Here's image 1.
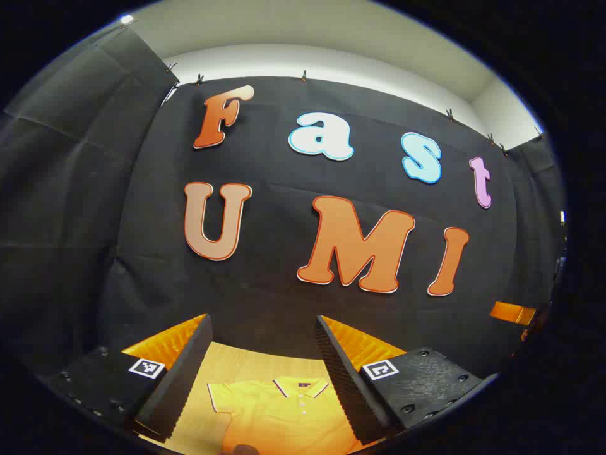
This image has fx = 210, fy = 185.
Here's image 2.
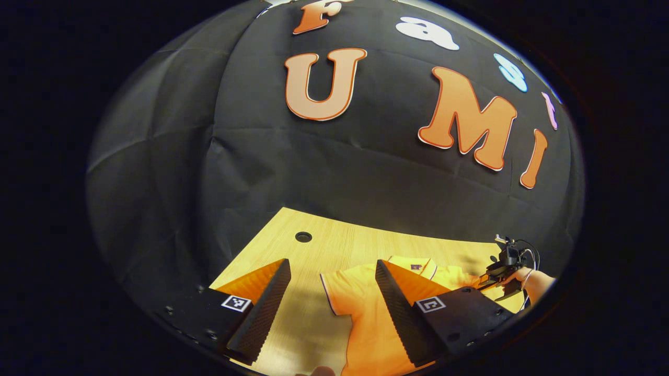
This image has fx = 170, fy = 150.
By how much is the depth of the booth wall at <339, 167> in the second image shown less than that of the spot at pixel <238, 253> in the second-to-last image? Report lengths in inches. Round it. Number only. 5
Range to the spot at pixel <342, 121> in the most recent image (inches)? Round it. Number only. 19
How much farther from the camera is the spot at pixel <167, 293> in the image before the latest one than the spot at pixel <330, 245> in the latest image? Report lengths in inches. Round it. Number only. 5
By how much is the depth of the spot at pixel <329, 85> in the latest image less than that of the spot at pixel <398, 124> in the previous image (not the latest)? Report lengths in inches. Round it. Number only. 8
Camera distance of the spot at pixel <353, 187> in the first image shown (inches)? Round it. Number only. 25
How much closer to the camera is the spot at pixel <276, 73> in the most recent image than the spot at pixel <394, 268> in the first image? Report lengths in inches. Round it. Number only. 8
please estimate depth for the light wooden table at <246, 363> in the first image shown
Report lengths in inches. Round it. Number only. 22
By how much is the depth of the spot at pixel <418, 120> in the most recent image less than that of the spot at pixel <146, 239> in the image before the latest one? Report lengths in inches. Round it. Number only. 8
